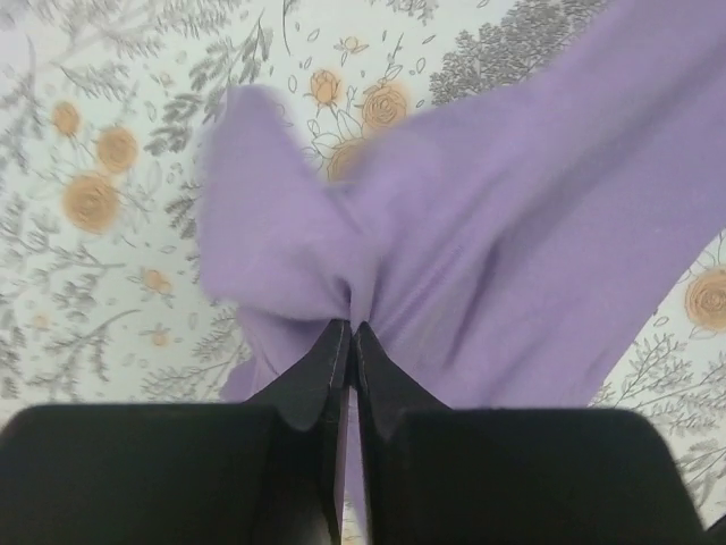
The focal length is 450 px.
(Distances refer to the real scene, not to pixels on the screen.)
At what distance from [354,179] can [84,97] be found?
186 mm

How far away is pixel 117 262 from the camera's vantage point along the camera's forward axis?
0.993ft

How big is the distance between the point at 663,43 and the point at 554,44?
59 millimetres

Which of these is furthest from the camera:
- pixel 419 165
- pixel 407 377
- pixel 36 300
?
pixel 36 300

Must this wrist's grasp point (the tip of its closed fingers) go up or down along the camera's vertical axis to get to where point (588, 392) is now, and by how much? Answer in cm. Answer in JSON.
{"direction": "down", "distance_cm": 5.7}

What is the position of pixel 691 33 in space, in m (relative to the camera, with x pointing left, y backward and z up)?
(-0.190, -0.248, 0.137)

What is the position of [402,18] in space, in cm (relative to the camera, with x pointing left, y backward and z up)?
(-2.9, -26.2, 15.3)

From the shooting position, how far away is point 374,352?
11.0cm

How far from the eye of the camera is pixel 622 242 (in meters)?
0.270

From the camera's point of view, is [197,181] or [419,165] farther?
[197,181]

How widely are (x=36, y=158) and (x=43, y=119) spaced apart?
1.02 inches

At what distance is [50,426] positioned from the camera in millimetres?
33

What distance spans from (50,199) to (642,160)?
1.253ft

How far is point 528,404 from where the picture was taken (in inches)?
11.27

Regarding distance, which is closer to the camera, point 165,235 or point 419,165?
point 419,165

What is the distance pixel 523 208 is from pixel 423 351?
10.6cm

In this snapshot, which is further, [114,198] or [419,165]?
[114,198]

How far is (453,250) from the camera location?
0.864 ft

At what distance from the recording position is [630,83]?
0.255 meters

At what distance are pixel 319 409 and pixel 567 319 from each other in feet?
0.807

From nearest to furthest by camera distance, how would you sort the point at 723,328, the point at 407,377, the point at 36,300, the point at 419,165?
the point at 407,377
the point at 419,165
the point at 723,328
the point at 36,300

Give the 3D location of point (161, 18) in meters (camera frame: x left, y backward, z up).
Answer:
(0.120, -0.274, 0.161)

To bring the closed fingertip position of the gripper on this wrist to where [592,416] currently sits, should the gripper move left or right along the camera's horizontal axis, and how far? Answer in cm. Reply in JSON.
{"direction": "right", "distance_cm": 1.9}

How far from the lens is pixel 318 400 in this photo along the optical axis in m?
0.081

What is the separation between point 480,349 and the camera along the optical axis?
282 mm

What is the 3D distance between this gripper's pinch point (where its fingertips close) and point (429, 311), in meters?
0.129

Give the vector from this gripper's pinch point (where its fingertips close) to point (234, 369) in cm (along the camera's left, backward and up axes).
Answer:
(8.2, -15.9, -4.6)
